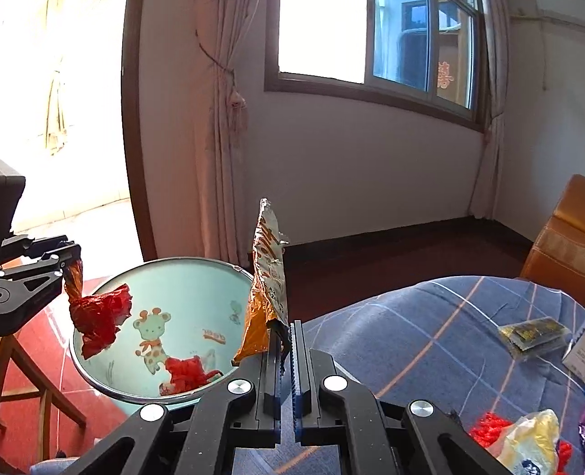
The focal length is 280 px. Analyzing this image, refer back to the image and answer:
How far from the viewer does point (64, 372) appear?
71.2 centimetres

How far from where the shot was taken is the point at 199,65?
32.50 inches

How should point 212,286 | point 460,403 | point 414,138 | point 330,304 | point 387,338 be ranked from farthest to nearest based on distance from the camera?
point 414,138, point 330,304, point 212,286, point 387,338, point 460,403

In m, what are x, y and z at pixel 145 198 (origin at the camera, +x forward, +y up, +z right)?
(0.996, 0.165, -0.577)

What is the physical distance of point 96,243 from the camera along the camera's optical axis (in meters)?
1.626

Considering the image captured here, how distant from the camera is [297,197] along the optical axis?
52.67 inches

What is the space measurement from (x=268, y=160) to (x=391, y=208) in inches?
34.48

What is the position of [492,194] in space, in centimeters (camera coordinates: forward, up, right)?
(196.9, 41.0, 174.1)

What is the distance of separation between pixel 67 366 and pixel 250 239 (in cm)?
100.6

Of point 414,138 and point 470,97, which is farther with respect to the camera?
point 470,97

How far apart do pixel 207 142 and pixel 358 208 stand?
0.926 meters

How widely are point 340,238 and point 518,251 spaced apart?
1.698 metres

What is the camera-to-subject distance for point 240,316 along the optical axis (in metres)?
0.352

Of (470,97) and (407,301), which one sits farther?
(470,97)

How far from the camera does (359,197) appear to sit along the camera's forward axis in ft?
4.962

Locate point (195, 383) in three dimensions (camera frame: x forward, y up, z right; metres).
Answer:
(0.354, -0.213, -0.142)

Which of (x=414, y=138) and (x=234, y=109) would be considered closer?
(x=234, y=109)

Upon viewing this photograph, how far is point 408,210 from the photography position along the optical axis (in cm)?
174.8

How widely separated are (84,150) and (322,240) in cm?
220.4

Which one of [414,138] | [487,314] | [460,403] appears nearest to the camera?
[460,403]

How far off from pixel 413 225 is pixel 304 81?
4.054ft

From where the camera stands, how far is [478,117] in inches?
69.63

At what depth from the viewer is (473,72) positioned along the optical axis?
1602 mm
